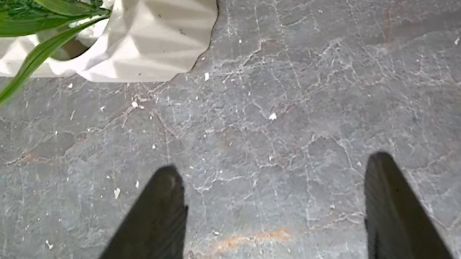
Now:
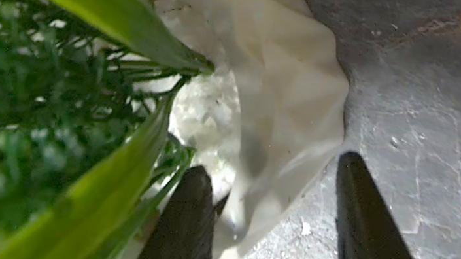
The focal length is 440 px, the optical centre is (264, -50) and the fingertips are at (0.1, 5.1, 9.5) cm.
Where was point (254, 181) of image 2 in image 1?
[158, 21]
